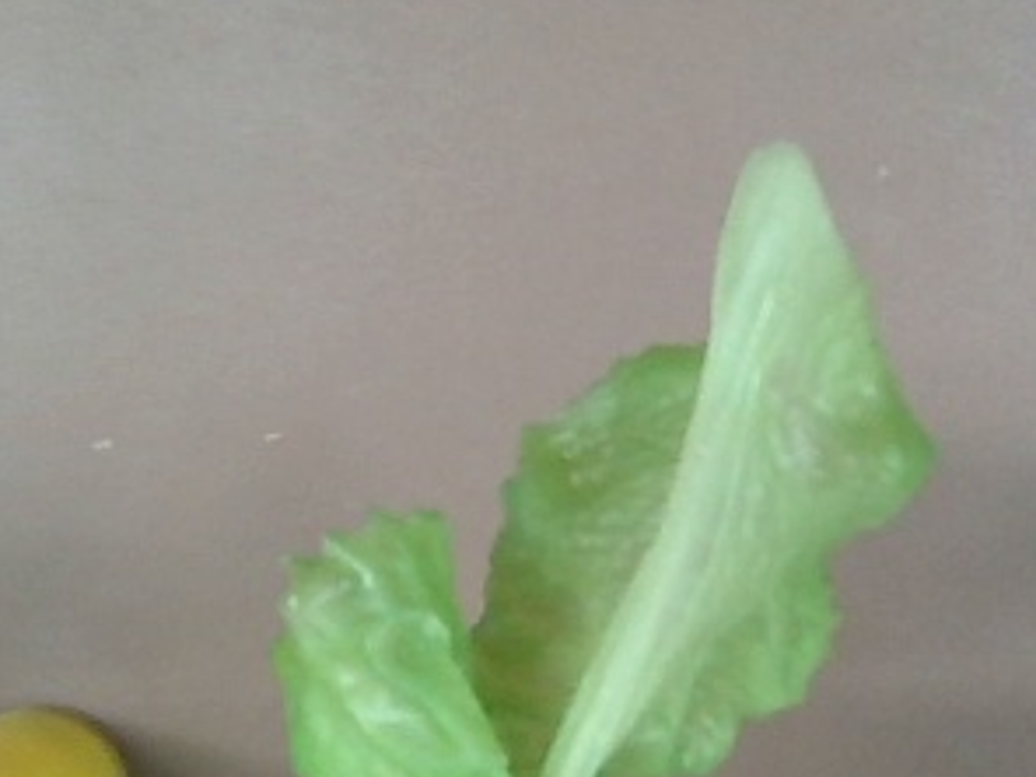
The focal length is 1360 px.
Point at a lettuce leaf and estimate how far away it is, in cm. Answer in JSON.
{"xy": [659, 596], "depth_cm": 15.2}
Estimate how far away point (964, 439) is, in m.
0.344
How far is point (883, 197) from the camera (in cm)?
33.5
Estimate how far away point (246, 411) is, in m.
0.340
